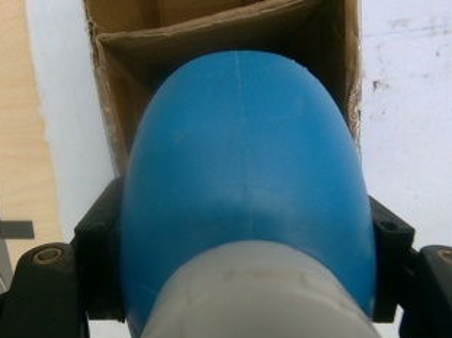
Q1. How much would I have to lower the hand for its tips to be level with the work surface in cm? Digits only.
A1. 18.8

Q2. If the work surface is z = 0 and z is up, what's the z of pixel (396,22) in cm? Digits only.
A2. 0.0

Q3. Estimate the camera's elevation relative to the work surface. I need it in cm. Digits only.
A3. 29.8

